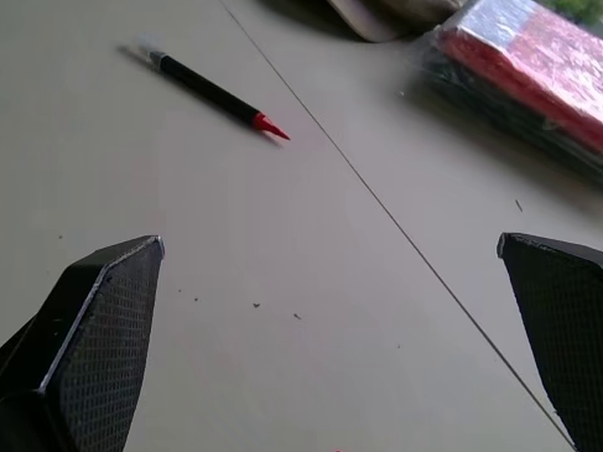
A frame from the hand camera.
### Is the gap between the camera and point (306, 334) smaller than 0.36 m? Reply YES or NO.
YES

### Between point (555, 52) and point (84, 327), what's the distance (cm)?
48.7 cm

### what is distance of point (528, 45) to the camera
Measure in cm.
43.6 cm

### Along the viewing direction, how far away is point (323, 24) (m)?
0.472 m

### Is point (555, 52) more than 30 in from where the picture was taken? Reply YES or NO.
NO

